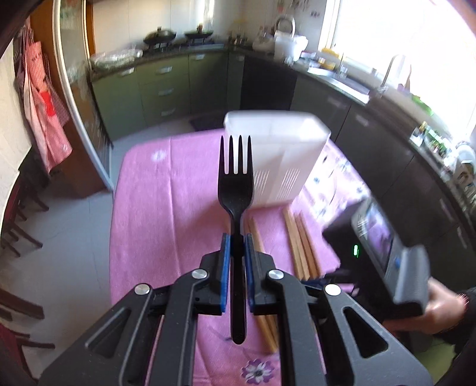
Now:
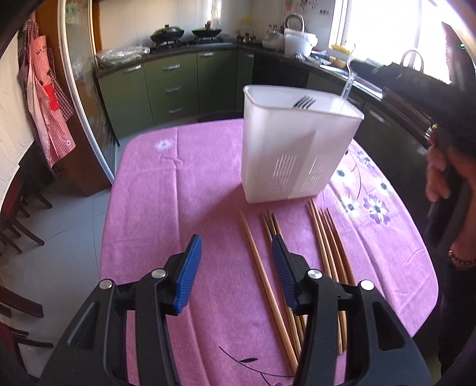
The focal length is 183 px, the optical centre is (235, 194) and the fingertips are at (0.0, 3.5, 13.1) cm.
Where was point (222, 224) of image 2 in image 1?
[210, 228]
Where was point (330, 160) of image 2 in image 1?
[300, 174]
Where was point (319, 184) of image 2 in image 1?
[291, 193]
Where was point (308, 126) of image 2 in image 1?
[276, 150]
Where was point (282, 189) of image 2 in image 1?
[260, 199]
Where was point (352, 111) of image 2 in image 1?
[319, 131]
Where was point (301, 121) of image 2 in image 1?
[271, 144]
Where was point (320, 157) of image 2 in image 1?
[290, 172]
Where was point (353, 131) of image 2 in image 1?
[318, 150]
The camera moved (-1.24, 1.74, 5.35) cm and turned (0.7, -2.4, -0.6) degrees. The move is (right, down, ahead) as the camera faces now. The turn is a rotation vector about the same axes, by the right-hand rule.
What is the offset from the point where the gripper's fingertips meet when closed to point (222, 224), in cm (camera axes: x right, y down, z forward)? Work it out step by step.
In image 1: (210, 228)
Lens distortion: small
Corrected for the turn = (210, 228) rotated by (-0.7, 2.4, 0.6) degrees = (217, 230)
Shift in y = 230 - 224 = 6 px, too small to triangulate
Depth by eye ≈ 25.3 cm
Right of the camera = (x - centre x) * depth / focal length = (222 - 235) * 25.3 / 183 = -1.8 cm
Down from the camera = (y - centre y) * depth / focal length = (224 - 194) * 25.3 / 183 = 4.1 cm
From the fingertips = (right, down, depth) - fingertips = (-1.8, 4.1, 25.3) - (0.0, 3.5, 13.1) = (-1.8, 0.6, 12.2) cm
Between the fingers? no
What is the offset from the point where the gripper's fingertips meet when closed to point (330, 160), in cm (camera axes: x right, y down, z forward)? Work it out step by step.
In image 1: (300, 174)
Lens distortion: too large to triangulate
Depth by eye ≈ 22.1 cm
Right of the camera ≈ 12.9 cm
Down from the camera ≈ -4.6 cm
From the fingertips = (right, down, depth) - fingertips = (12.9, -4.6, 22.1) - (0.0, 3.5, 13.1) = (12.9, -8.1, 9.0) cm
Between the fingers? no
